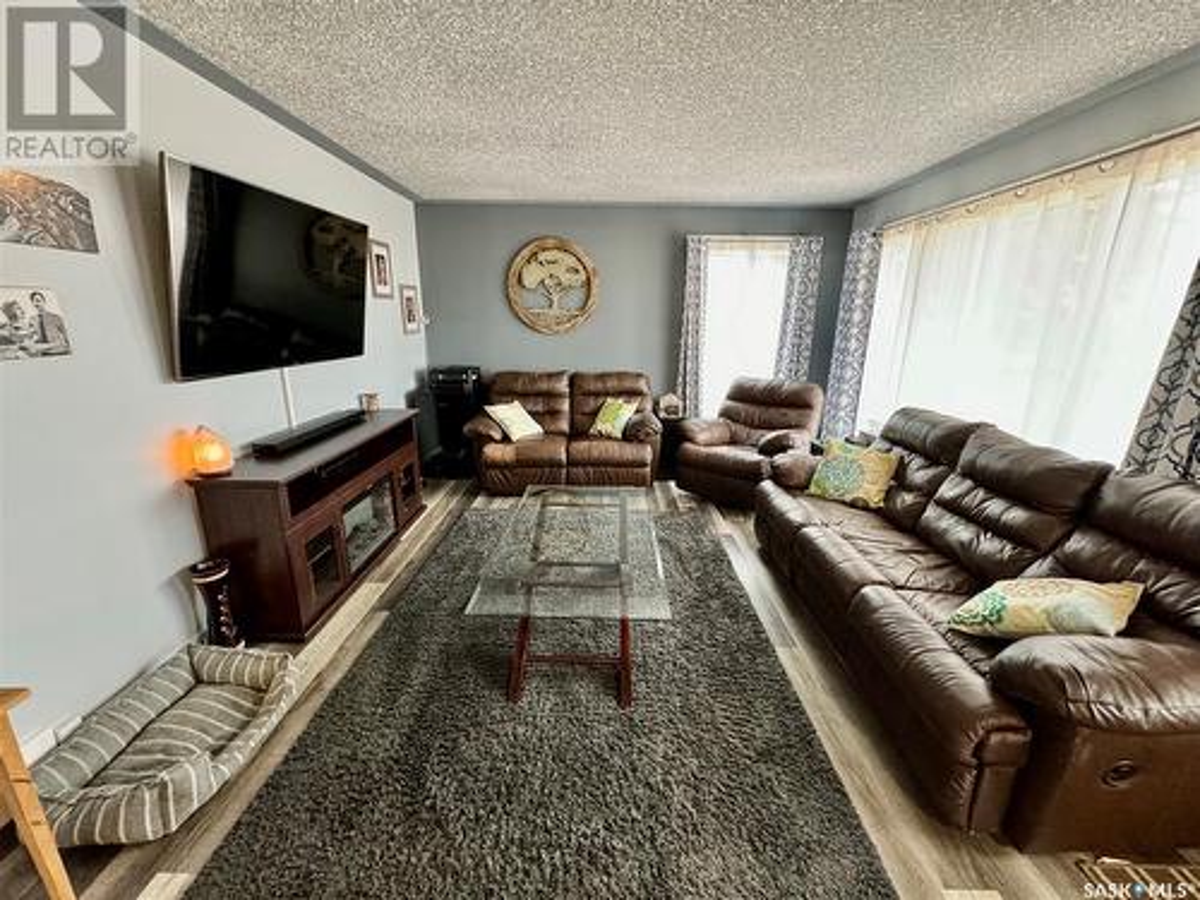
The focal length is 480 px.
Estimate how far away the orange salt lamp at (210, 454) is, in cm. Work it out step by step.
Opposite edges: (204, 426), (204, 477)
Real size ~ 20.9 cm
Apparent size = 477 - 426 = 51 px
Distance = focal length * real size / apparent size = 480 * 20.9 / 51 = 196.7 cm
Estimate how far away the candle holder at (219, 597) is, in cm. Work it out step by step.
Opposite edges: (209, 558), (227, 648)
Real size ~ 38.5 cm
Apparent size = sqrt((227 - 209)**2 + (648 - 558)**2) = 92 px
Distance = focal length * real size / apparent size = 480 * 38.5 / 92 = 200.9 cm
